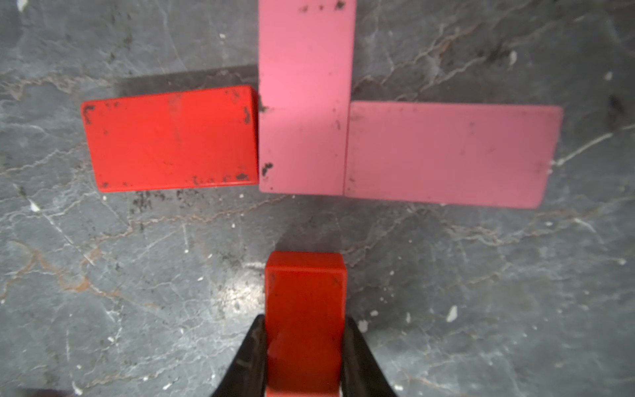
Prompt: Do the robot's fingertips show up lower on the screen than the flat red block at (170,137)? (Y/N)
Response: Y

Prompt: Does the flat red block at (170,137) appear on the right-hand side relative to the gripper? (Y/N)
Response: N

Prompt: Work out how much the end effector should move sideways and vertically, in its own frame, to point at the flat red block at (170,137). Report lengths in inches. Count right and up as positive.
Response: -1.9, 2.8

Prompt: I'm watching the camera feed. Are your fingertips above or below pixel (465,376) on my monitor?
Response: above

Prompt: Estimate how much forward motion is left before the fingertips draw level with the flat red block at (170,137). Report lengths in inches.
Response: 0.6

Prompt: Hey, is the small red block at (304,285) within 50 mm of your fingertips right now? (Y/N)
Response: Y

